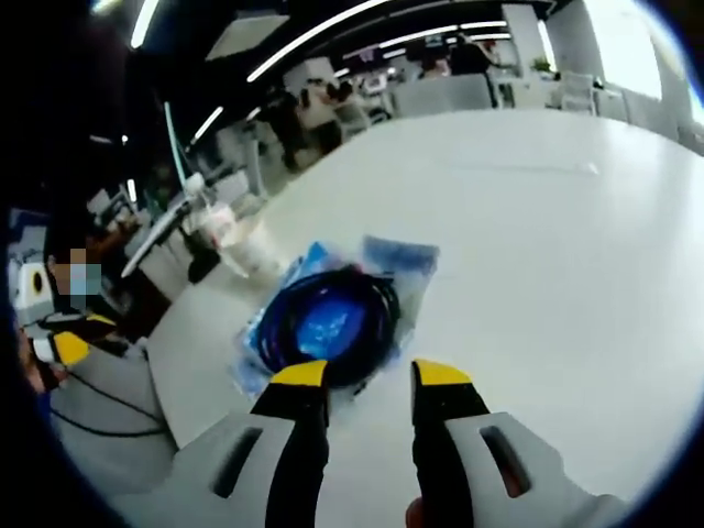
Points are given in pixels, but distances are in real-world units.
**Estimate the distance that separates pixel <261, 201> and pixel <332, 272>. Roughly is fine. Don't use digits.**
One hundred forty-six centimetres.

**Estimate the distance that separates pixel <323, 240> and pixel <278, 299>. Roughly is fine. Don't use digits.**
Fifteen centimetres.

**Estimate the distance that separates pixel <421, 154> and pixel <521, 188>. Roughly is fine. Don't use digits.**
Twenty-six centimetres.

**Okay, how far behind pixel <332, 272> does pixel <209, 264> sit? Roughly is fine. Don't use digits.**
Twenty centimetres.

